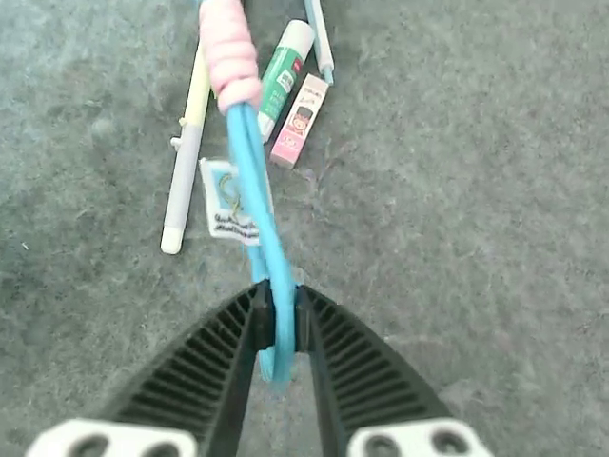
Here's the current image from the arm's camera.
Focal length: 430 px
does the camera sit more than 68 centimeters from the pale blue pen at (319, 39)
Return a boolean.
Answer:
false
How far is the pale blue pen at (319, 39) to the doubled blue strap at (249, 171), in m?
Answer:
0.190 meters
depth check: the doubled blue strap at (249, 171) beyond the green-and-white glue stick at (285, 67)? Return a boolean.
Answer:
false
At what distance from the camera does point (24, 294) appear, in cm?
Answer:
24.0 centimeters
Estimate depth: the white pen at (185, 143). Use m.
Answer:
0.264 meters
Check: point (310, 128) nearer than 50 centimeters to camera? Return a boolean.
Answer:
true
